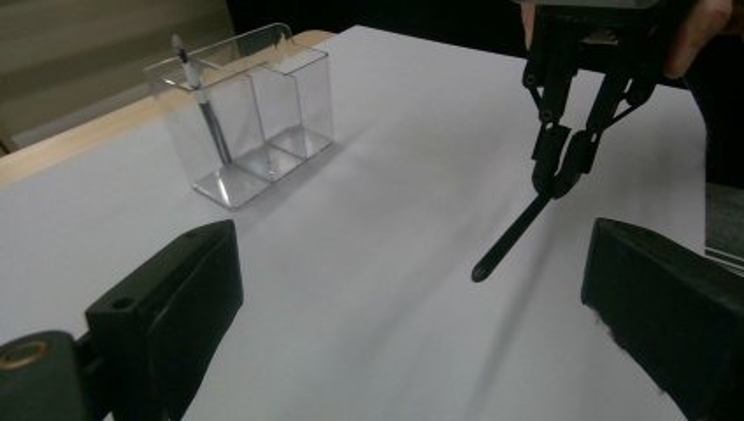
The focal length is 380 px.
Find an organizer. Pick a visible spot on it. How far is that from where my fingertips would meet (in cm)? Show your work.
Where the fingertips would meet: at (405, 235), depth ≈ 11.4 cm
Organizer: at (244, 142), depth ≈ 27.7 cm
Ahead = object depth − fingertip depth = 27.7 − 11.4 = 16.3 cm
Right of the fingertips ≈ -10.3 cm
Down from the fingertips ≈ -5.7 cm
Total distance = √(ahead² + right² + down²) = √(16.3² + (-10.3)² + (-5.7)²) = 20.1 cm
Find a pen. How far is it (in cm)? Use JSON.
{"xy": [192, 74], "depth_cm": 21.8}
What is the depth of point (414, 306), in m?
0.235
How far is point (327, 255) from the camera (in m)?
0.266
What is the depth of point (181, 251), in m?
0.074
